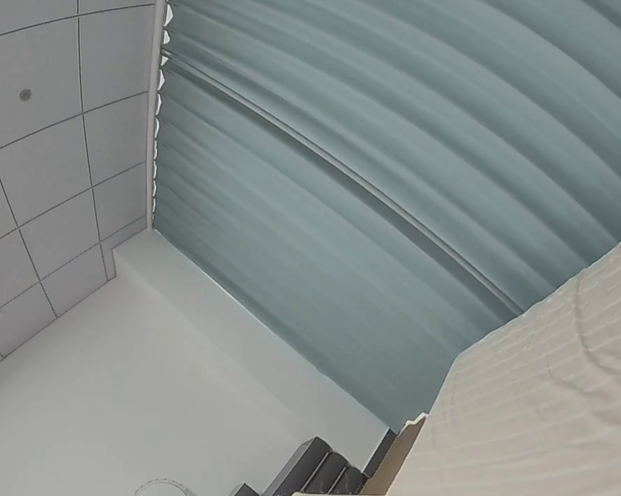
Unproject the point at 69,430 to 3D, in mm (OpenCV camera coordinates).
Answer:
(-1912, 1389, 2227)

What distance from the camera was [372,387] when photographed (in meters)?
2.65

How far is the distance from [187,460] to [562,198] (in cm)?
294.1

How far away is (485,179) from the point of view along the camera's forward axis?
1495 mm

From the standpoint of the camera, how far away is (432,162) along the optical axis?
1.60m

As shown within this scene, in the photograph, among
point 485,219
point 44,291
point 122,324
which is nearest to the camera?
point 485,219

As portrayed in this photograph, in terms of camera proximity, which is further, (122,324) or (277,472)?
(122,324)

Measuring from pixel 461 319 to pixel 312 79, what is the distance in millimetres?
1454

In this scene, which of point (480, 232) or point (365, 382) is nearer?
point (480, 232)

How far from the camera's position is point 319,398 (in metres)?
2.75

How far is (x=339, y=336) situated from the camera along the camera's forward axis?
2.56 metres

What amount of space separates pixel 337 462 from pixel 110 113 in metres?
3.01

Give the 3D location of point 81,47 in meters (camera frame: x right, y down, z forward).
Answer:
(-1.215, -1.164, 1.674)

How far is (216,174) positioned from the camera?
243.4 cm

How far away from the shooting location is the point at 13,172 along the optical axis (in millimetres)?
1718

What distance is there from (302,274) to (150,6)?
196.0 centimetres

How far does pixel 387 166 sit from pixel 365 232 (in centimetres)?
40.3

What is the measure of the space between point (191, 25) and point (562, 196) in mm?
2102

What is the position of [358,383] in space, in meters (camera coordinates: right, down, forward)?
(0.394, 1.065, 2.723)

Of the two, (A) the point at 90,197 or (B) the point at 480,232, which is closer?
(B) the point at 480,232

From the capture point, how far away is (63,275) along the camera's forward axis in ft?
8.45

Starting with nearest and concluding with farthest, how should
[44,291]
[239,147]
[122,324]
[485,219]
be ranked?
1. [485,219]
2. [239,147]
3. [44,291]
4. [122,324]

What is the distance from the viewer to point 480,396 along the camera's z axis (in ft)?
3.91
